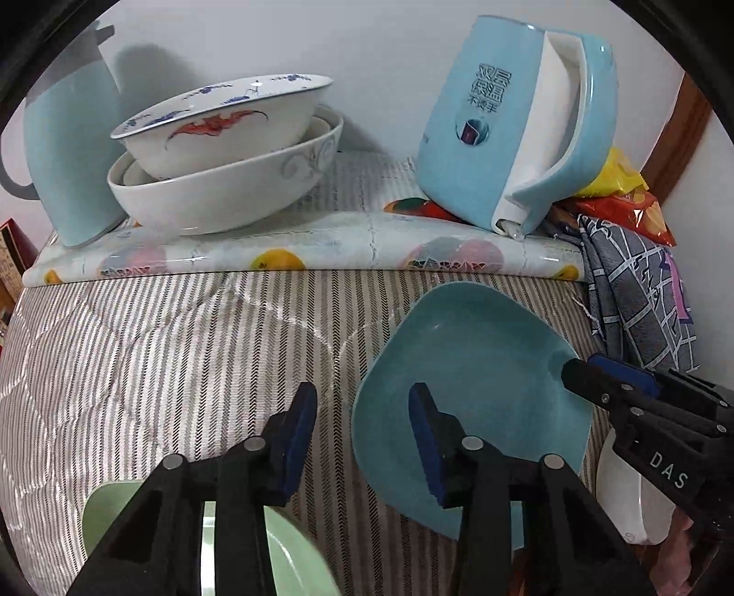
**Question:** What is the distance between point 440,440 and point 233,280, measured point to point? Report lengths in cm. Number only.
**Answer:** 16.9

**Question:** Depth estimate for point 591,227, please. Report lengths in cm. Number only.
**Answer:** 18.4

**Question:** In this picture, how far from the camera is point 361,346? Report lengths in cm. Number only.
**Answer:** 17.1

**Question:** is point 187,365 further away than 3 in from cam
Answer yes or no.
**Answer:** yes

